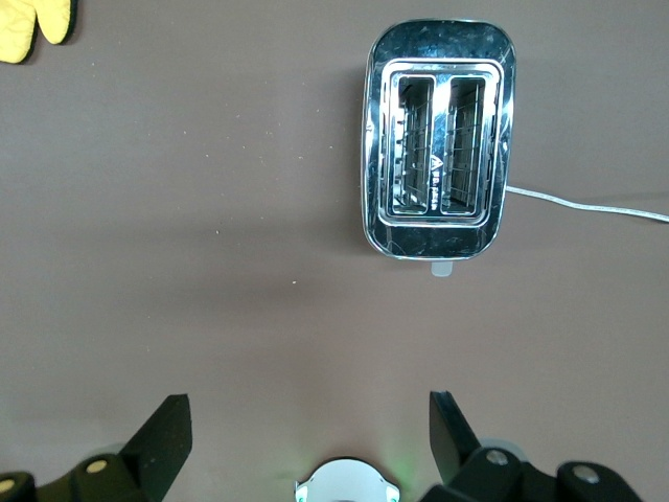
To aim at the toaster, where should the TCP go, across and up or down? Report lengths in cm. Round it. Right by 12 centimetres, up by 15 centimetres
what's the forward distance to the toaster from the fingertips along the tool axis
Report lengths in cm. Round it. 27 centimetres
